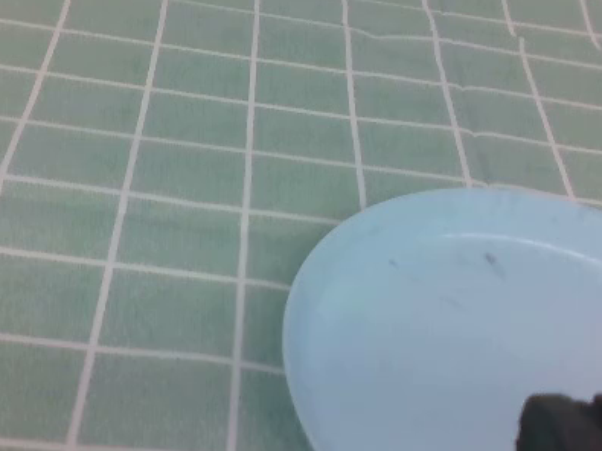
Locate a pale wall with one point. Pale wall not found.
